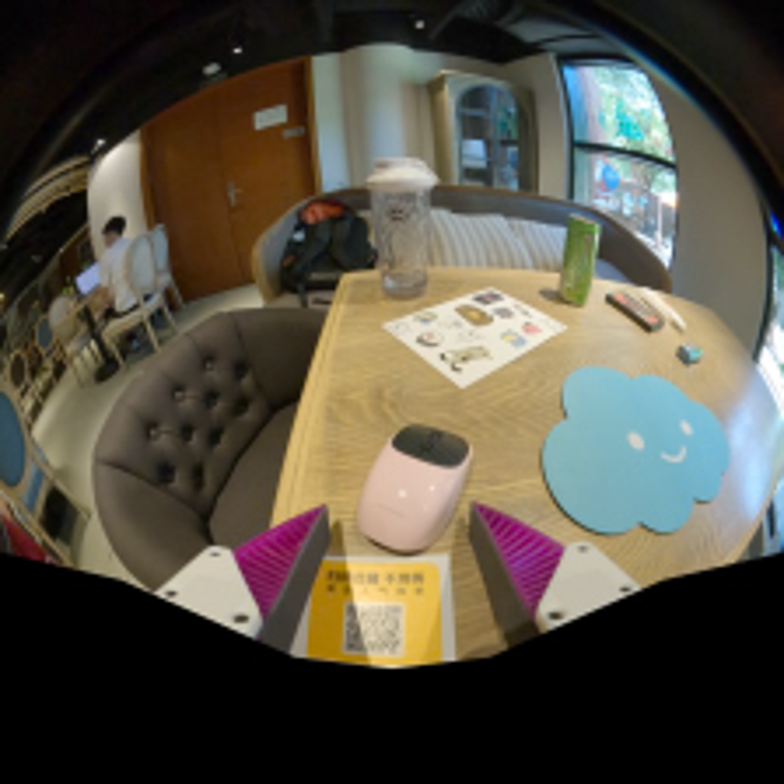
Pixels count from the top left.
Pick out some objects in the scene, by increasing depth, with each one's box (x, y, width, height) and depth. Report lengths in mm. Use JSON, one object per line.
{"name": "yellow QR code card", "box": [290, 556, 165, 112], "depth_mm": 152}
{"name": "pink computer mouse", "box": [357, 424, 115, 129], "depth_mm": 187}
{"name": "clear plastic cup", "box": [368, 158, 70, 140], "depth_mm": 330}
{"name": "green can", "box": [560, 214, 42, 90], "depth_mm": 355}
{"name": "white sticker sheet", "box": [385, 287, 182, 101], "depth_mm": 364}
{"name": "brown tufted armchair", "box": [94, 308, 232, 280], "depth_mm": 470}
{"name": "black backpack", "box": [280, 200, 98, 108], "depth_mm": 1085}
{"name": "striped sofa", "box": [252, 186, 420, 118], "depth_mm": 1148}

